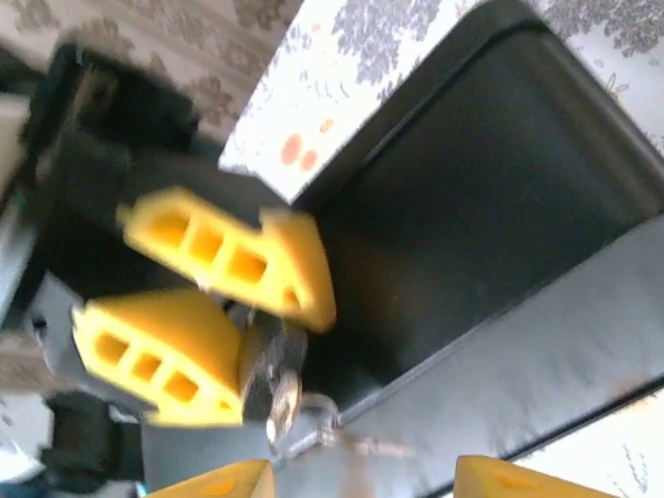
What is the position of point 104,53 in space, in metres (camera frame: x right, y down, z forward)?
(-0.065, -0.056, 0.157)

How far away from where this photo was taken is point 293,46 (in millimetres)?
622

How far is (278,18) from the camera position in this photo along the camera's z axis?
71.2 centimetres

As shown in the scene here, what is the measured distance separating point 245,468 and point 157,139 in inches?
5.00

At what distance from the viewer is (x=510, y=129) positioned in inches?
5.33

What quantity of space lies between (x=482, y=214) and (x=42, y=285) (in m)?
0.131

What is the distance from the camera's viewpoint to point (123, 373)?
0.526ft

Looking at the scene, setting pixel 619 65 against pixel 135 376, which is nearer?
pixel 135 376

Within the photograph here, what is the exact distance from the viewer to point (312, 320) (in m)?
0.157

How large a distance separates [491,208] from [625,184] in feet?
0.103

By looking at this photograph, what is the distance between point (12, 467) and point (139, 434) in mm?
116

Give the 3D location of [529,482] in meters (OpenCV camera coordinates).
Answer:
(0.029, 0.035, 0.075)

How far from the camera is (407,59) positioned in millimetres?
461

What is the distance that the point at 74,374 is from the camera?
0.533ft

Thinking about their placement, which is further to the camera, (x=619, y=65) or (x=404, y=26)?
(x=404, y=26)

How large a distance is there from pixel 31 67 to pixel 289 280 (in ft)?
0.414

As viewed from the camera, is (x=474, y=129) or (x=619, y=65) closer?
(x=474, y=129)

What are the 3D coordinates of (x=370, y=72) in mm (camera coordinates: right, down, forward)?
(36, -161, 495)

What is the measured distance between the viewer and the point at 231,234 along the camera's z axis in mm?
150

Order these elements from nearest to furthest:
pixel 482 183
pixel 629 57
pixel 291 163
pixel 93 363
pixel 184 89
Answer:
pixel 482 183 < pixel 93 363 < pixel 629 57 < pixel 291 163 < pixel 184 89

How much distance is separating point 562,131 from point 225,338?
0.383 feet

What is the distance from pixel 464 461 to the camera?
0.084 meters

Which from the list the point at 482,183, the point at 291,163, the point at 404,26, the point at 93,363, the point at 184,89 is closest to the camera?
the point at 482,183
